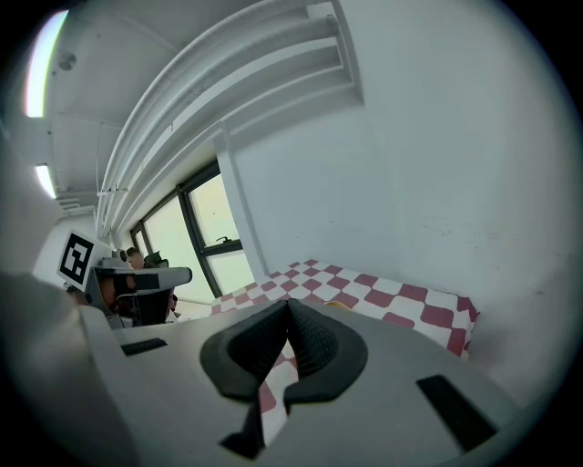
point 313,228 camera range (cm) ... 83.9
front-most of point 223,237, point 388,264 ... point 388,264
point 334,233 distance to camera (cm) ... 80.9
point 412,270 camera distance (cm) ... 67.6
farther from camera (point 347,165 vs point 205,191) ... point 205,191
